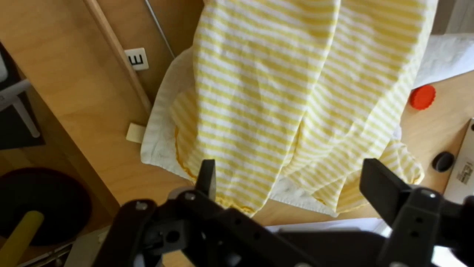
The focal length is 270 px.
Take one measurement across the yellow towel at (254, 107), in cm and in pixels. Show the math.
Actual size ~ 20.6 cm
Opposite edges: (171, 107), (403, 107)
Size in the image = 403 - 171 = 232 px
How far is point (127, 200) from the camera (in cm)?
31.3
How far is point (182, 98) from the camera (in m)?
0.219
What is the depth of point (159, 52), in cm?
25.1
